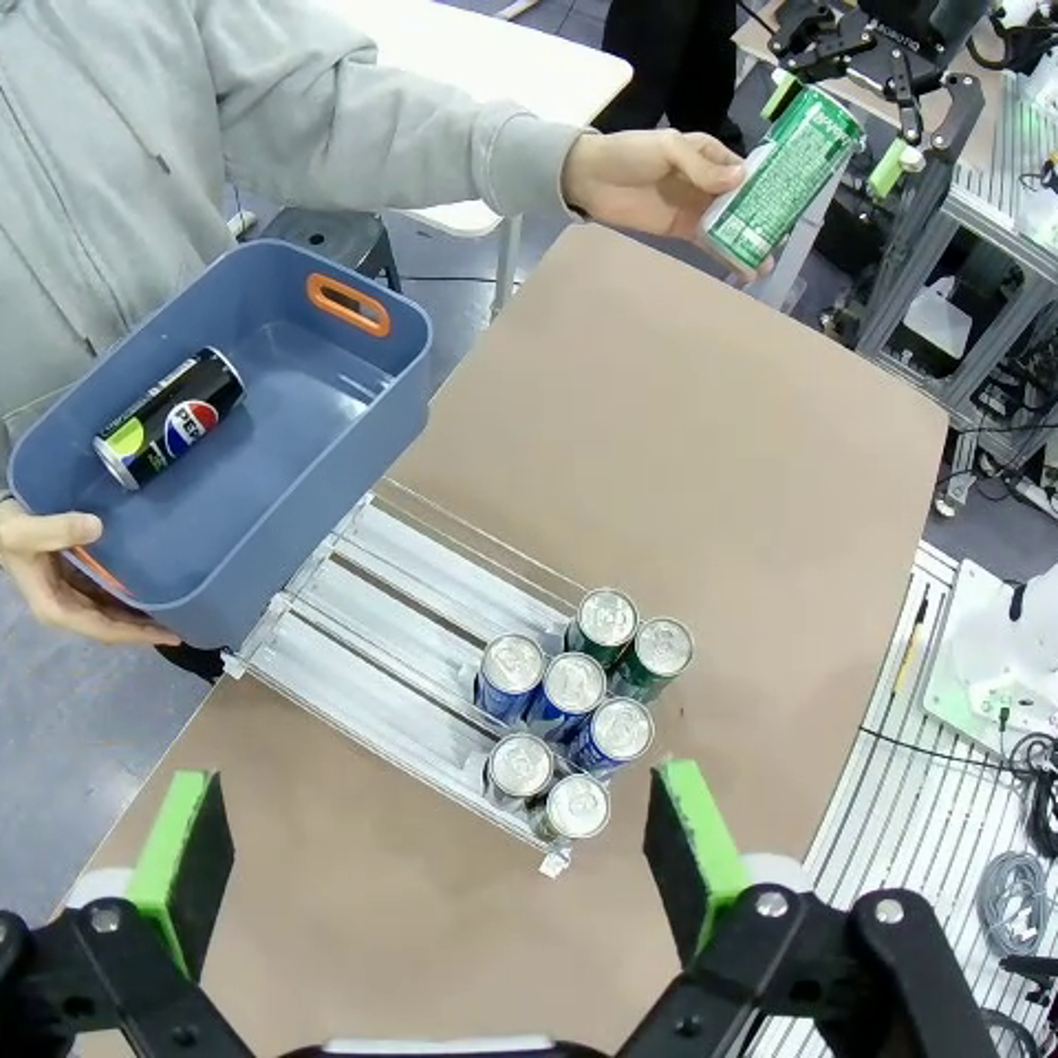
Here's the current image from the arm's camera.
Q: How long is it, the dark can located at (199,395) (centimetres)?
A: 11.9cm
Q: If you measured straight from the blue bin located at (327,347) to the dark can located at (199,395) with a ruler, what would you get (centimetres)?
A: 12.2cm
